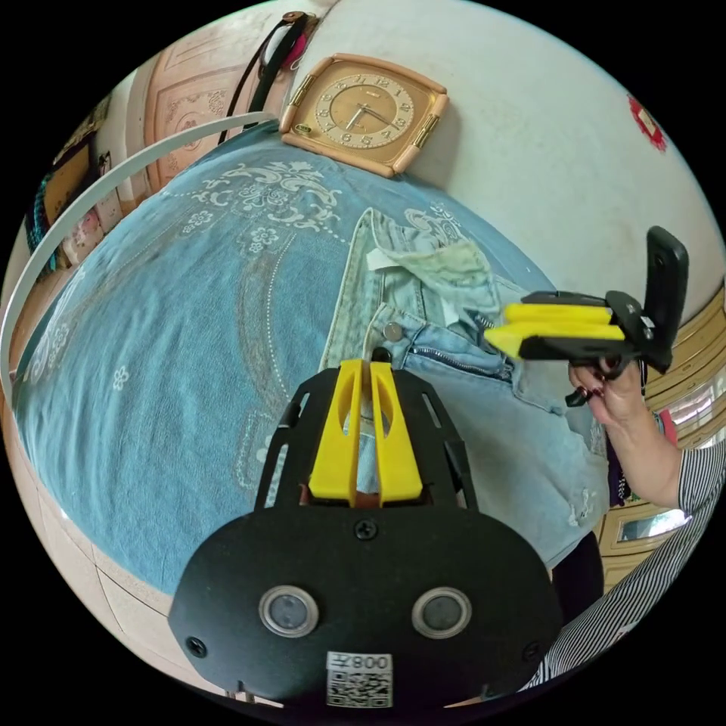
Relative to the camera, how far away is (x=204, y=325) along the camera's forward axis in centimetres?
19.9

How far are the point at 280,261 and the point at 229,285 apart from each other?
8.1cm

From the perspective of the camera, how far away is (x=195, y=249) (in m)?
0.22

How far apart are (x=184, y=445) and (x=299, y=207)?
42.3cm

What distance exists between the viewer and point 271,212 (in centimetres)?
29.5

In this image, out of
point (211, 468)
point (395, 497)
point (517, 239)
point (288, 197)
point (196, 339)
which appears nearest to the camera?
point (395, 497)

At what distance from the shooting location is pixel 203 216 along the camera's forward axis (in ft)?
0.79

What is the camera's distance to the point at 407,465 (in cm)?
6.9

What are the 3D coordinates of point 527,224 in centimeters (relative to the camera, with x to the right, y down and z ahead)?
(71.5, -64.3, 64.4)

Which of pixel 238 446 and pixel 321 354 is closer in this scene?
pixel 238 446

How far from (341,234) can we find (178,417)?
0.36 m

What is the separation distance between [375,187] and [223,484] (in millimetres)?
692

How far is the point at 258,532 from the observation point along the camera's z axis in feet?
0.14

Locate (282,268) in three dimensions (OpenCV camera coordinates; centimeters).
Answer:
(-11.7, -14.1, 26.4)

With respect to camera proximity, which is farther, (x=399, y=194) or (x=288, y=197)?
(x=399, y=194)

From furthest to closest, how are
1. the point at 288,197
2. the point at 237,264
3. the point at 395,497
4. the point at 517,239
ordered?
the point at 517,239 → the point at 288,197 → the point at 237,264 → the point at 395,497

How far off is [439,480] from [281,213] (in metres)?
0.43

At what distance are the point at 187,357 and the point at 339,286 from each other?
21.3 cm

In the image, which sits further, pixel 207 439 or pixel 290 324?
pixel 290 324

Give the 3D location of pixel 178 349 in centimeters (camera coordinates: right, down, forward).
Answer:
(-20.6, -2.2, 17.8)

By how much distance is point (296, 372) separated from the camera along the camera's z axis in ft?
0.73

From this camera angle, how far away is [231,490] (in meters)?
0.16

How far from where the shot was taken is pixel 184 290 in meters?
0.20
